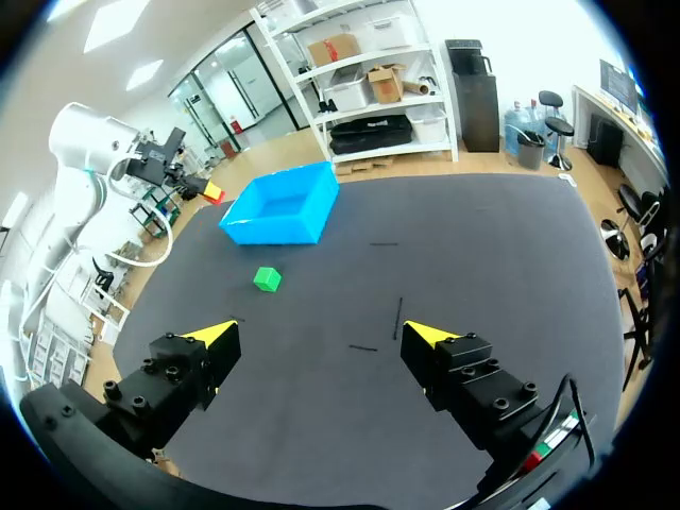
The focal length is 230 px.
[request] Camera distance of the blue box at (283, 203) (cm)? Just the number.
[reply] 53.8
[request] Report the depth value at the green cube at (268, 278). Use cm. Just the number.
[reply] 35.3
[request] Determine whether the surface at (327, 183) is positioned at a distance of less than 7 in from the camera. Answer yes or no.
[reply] no
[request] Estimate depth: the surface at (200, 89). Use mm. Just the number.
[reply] 3187
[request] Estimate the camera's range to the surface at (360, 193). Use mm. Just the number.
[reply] 453
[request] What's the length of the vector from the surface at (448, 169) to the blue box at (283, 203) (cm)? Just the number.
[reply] 147.8
